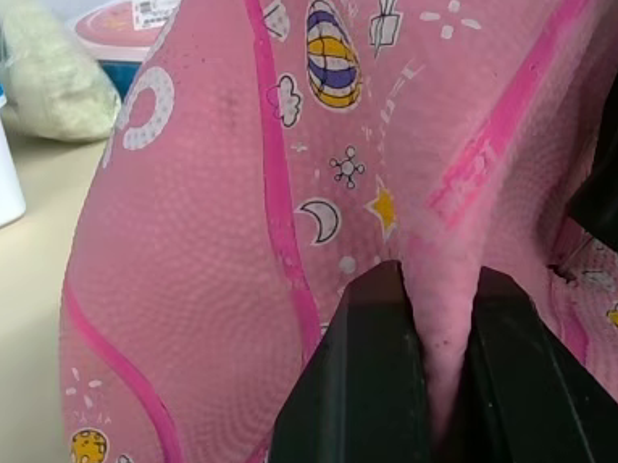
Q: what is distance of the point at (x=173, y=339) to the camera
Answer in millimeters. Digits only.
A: 124
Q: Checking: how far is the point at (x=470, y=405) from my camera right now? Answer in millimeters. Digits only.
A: 66
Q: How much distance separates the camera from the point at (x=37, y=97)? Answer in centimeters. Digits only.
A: 38
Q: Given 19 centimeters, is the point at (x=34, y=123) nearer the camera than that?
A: no
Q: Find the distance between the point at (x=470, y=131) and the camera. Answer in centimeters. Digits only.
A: 8
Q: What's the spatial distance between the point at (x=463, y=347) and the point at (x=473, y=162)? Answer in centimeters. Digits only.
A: 2
